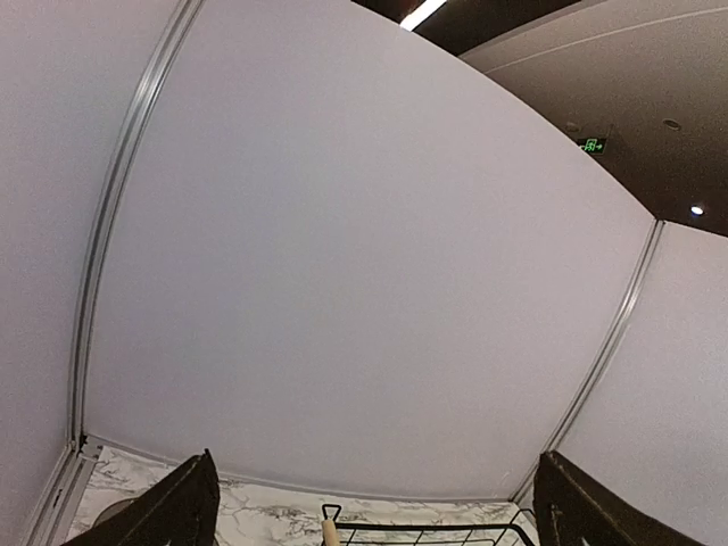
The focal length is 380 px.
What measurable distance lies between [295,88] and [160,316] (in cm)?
45.1

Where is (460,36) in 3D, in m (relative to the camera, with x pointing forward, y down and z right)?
(2.117, -1.585, 0.581)

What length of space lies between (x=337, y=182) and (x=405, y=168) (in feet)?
0.407

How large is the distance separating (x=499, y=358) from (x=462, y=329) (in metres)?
0.140

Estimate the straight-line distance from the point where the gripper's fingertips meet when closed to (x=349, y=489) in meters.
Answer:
0.848

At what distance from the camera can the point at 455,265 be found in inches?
28.86

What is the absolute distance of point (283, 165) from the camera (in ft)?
1.962

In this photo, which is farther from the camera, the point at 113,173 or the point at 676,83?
the point at 676,83

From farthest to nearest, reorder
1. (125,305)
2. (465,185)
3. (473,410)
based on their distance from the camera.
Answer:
1. (473,410)
2. (465,185)
3. (125,305)

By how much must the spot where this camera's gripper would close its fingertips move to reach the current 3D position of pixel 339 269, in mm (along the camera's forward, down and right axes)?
(579, -73, -56)

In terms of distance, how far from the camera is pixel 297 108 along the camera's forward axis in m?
0.578

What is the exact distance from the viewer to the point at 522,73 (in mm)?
2025

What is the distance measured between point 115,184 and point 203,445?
52.6cm

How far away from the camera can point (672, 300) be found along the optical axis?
2.593 ft

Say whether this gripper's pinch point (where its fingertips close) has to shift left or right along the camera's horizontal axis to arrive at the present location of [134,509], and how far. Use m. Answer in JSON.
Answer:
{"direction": "left", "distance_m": 0.052}

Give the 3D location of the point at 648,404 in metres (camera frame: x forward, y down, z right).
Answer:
(0.765, 0.315, 0.706)

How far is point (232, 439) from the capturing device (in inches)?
27.61

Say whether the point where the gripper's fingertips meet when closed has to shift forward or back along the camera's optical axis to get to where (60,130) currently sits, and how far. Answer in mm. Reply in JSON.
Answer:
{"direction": "forward", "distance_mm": 208}

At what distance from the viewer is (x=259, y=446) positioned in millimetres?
722

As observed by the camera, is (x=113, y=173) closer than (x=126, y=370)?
Yes

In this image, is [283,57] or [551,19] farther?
[551,19]

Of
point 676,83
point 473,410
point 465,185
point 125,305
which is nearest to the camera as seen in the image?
point 125,305

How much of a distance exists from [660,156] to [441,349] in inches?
101.54

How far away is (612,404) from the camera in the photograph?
0.865 meters

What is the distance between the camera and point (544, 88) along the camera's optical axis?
6.839ft

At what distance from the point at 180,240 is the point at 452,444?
74.8 cm

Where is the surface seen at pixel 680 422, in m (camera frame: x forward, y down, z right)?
(0.665, 0.338, 0.737)
